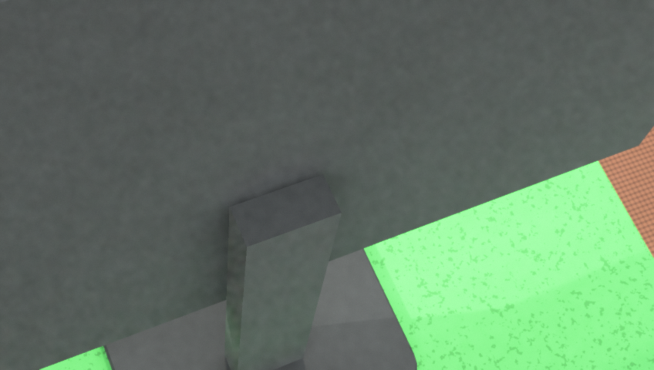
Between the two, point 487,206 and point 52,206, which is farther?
point 487,206

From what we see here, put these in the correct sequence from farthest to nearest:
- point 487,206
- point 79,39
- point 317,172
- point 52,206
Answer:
point 487,206 → point 317,172 → point 52,206 → point 79,39

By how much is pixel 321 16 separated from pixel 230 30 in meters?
0.04

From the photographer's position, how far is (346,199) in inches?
24.73

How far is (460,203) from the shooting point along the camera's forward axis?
725mm

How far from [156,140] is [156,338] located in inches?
14.43

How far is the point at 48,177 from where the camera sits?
45.7 cm

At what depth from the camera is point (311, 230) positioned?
0.57 metres

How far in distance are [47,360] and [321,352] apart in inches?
9.13

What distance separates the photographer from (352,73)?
1.608ft

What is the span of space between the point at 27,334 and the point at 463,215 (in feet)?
1.34

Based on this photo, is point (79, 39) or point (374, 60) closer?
point (79, 39)

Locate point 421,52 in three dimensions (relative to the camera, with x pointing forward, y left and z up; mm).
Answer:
(500, -45, 63)

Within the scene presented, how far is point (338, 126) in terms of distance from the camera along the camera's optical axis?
534 mm

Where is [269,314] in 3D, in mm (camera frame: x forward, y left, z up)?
(673, 37, -83)

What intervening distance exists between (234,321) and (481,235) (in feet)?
0.90

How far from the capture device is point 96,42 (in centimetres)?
38.4

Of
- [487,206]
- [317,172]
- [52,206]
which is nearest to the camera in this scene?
[52,206]

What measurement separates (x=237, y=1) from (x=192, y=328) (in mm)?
454

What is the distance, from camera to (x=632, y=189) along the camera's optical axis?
1886 mm

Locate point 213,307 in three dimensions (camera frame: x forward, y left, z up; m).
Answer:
(0.819, 0.089, -0.096)

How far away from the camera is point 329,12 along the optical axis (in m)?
0.43

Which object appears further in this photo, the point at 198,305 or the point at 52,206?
the point at 198,305
